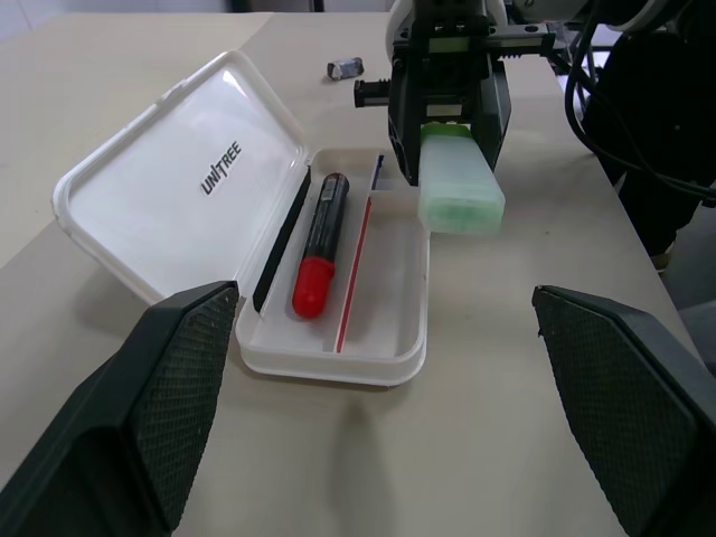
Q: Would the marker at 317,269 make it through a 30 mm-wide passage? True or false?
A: True.
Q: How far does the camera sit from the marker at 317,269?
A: I'd estimate 8.7 in.
